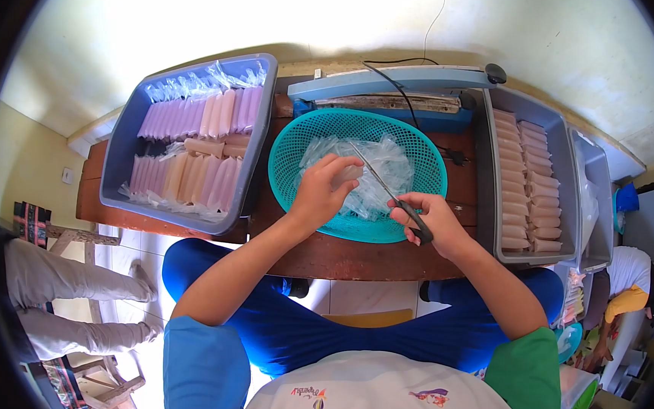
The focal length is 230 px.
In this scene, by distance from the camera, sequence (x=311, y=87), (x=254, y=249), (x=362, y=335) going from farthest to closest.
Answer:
(x=362, y=335)
(x=311, y=87)
(x=254, y=249)

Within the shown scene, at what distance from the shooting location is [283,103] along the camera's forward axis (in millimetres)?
525

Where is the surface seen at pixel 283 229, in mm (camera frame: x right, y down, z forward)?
(-61, 34, 322)

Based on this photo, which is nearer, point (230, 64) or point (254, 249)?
point (254, 249)

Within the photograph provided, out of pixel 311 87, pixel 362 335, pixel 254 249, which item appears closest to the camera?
pixel 254 249

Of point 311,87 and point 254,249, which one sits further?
point 311,87

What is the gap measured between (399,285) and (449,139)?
49.4 centimetres

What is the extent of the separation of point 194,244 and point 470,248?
466mm

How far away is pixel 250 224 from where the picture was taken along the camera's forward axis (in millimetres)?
499

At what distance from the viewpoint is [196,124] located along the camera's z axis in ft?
1.547

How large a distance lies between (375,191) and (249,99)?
1.114 feet

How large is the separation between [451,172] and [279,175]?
374mm

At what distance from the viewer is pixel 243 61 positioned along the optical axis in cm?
40.2

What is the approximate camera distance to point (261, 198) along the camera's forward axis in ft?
1.651

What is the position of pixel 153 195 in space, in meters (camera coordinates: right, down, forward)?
(-0.378, -0.020, 0.402)

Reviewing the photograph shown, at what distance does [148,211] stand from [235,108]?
287 mm

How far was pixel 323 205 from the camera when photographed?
0.327 metres

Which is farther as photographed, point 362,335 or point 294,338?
point 362,335

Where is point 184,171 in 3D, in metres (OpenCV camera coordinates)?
(-0.323, -0.074, 0.450)

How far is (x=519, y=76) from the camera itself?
37.6cm

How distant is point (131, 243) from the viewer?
83.8 cm

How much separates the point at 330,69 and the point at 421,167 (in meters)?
0.308

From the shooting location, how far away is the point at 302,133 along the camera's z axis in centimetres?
43.2
